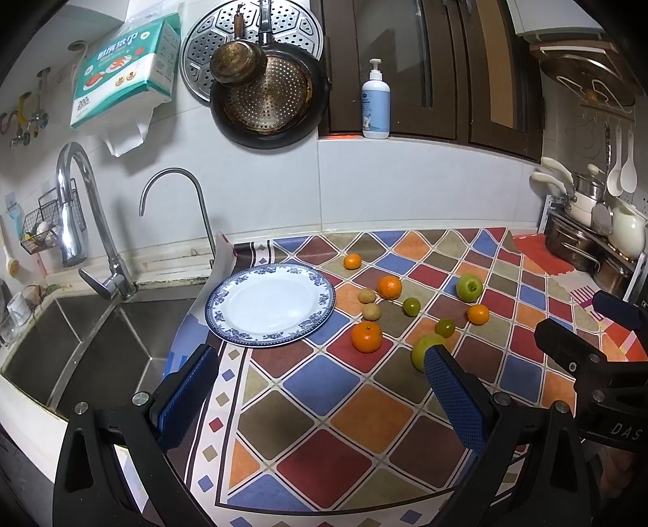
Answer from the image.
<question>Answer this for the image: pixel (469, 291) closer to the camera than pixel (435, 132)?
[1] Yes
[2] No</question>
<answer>[1]</answer>
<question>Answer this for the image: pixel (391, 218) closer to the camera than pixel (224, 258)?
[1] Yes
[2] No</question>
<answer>[2]</answer>
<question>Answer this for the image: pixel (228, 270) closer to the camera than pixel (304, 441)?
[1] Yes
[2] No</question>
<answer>[2]</answer>
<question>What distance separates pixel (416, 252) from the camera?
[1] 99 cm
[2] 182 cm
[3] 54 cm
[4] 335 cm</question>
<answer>[3]</answer>
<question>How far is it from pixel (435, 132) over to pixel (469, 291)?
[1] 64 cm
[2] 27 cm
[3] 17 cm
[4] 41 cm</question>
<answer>[4]</answer>
